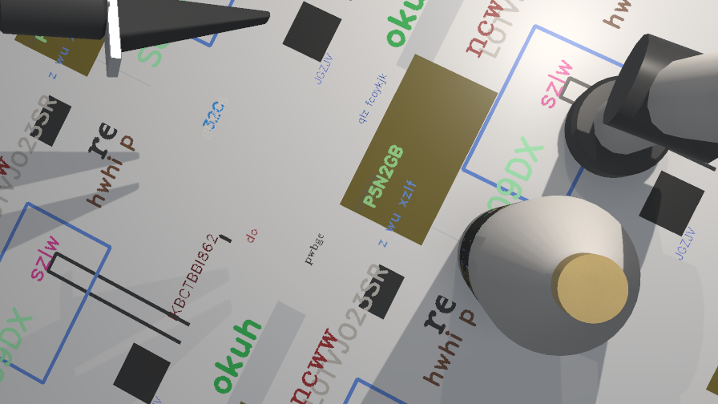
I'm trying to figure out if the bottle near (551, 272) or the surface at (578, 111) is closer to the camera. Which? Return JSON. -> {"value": "bottle near (551, 272)"}
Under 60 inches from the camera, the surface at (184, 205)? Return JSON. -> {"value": true}
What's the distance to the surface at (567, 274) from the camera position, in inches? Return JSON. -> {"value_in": 11.6}
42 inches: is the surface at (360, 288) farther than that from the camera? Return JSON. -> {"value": false}
